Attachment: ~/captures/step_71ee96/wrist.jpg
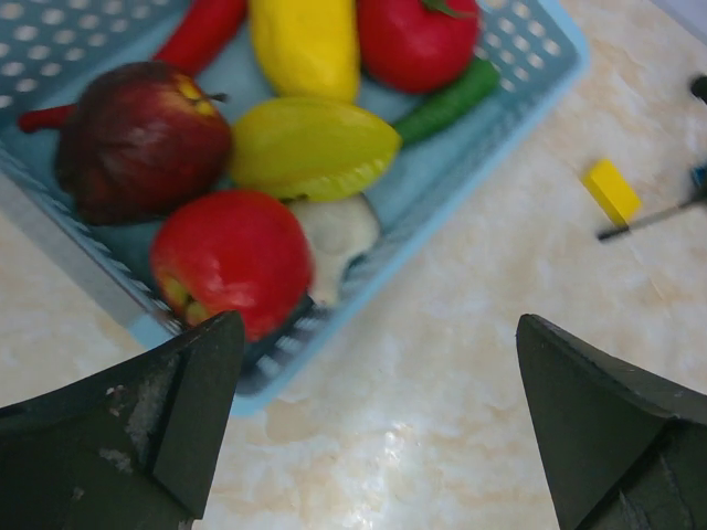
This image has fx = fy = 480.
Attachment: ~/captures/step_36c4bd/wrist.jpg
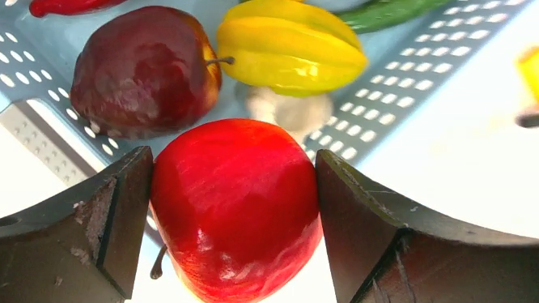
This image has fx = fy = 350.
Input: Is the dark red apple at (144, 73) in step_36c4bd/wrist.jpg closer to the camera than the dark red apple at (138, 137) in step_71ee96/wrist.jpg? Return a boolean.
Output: true
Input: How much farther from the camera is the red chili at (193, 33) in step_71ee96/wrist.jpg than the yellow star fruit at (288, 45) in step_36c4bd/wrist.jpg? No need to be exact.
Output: 3 in
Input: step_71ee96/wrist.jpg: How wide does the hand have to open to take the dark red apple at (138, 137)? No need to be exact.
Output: around 3 in
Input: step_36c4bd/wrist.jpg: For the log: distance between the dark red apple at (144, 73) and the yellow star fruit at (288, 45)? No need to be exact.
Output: around 3 in
